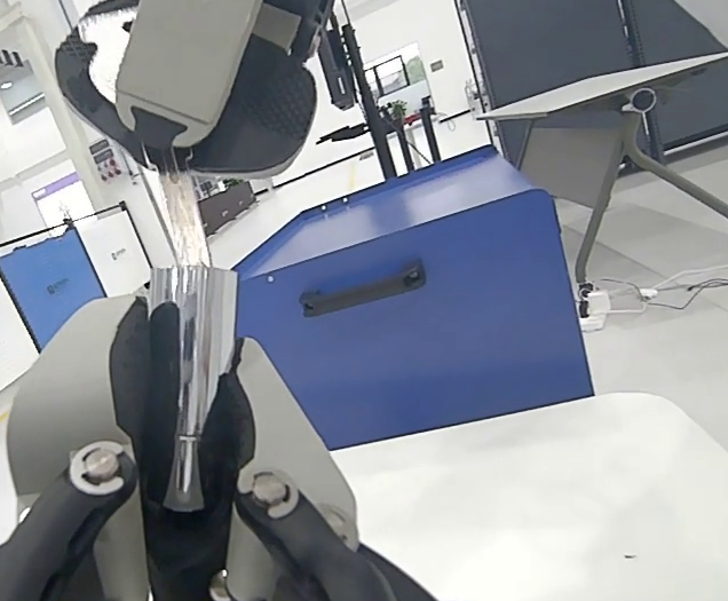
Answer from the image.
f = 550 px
1. Tell me which of the white table at (633,561) and the polished chrome cylinder lock at (197,319) is more distant from the lens. Return JSON.
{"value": "white table"}
2. Tell me which of the spot at (538,507) and the spot at (37,212) is more distant from the lens. Return JSON.
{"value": "spot at (37,212)"}
3. Tell me which of the spot at (594,436) and the spot at (577,592) is more distant from the lens. Return JSON.
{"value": "spot at (594,436)"}
4. Tell me which of the spot at (639,58) and the spot at (131,516) is more distant from the lens. Return JSON.
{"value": "spot at (639,58)"}
5. Distance from the polished chrome cylinder lock at (197,319) to the white table at (633,561)? Measure in metres. Return JSON.
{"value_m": 0.419}
6. If I drew a straight line from the spot at (131,516) to the spot at (594,436), how long would it be? Measure in metres. Return JSON.
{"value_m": 0.565}
7. Estimate the true distance between the spot at (577,592) and the spot at (37,212). Measure in metres. Return JSON.
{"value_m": 6.753}
